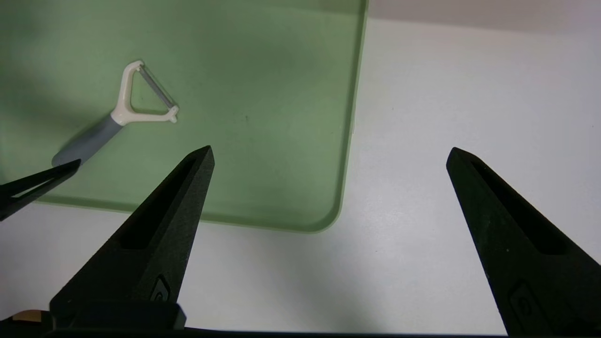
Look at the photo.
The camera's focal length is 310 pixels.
Query: is the grey-handled white Y-peeler at pixel [94, 138] more distant from the lens than the spot at pixel [478, 197]
Write 1 for yes and 0 for no.
Result: 1
Query: How far is the spot at pixel [455, 171] from me, looking through this camera? I need it in centimetres. No need to be exact.
Result: 11
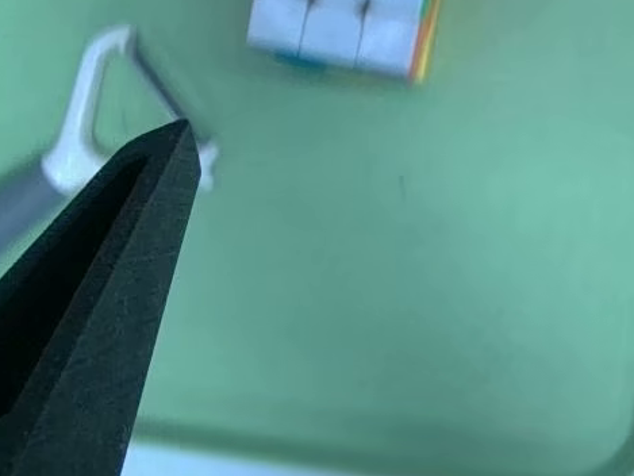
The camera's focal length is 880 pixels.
Query: How far is the spot at pixel [542, 210] from me, looking through this camera? I need it in centimetres. No need to be exact.
Result: 33
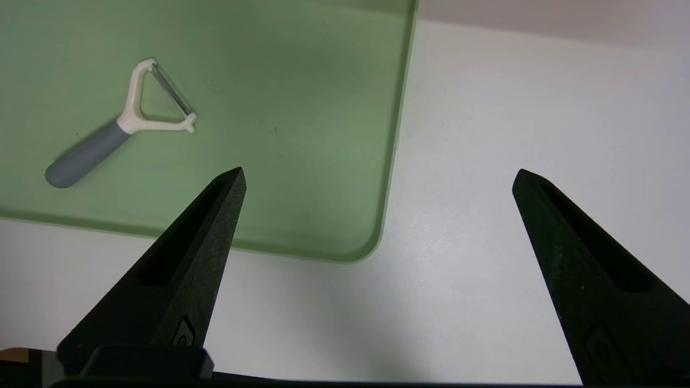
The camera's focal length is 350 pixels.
Query: How far is the spot at pixel [503, 47] from me, looking through this camera? I need it in centimetres. No need to be exact.
Result: 31
